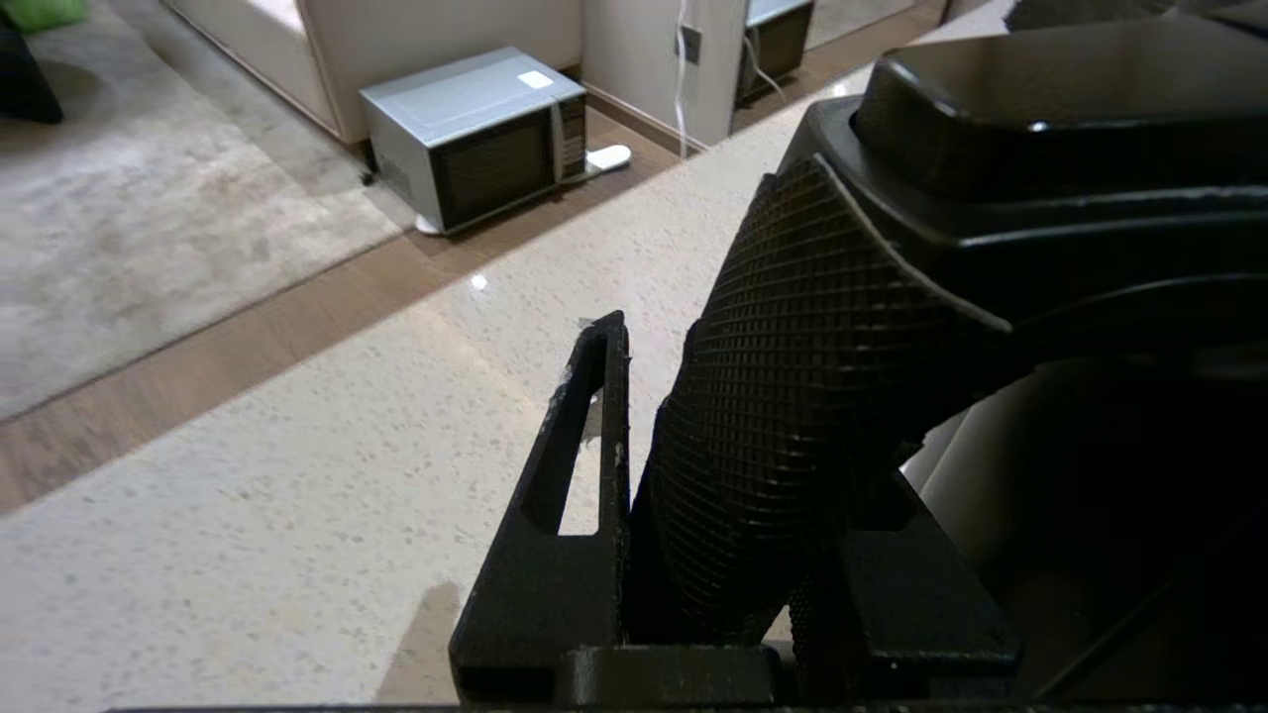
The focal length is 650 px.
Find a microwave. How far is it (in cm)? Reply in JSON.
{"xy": [477, 122], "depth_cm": 148.5}
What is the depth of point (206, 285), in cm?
146.8
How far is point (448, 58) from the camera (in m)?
1.654
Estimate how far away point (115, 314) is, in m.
1.401
